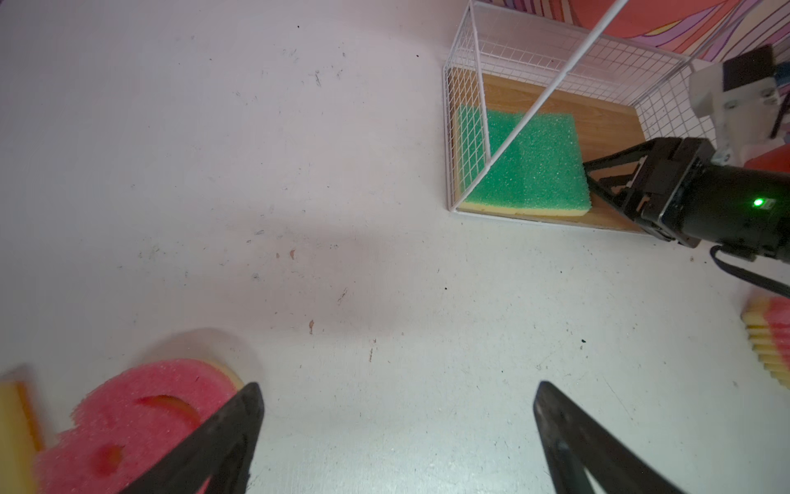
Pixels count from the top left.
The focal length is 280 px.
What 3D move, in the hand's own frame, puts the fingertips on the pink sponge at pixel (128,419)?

Left by 161 millimetres, then down by 75 millimetres, then forward by 41 millimetres

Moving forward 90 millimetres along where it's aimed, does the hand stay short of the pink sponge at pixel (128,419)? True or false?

False

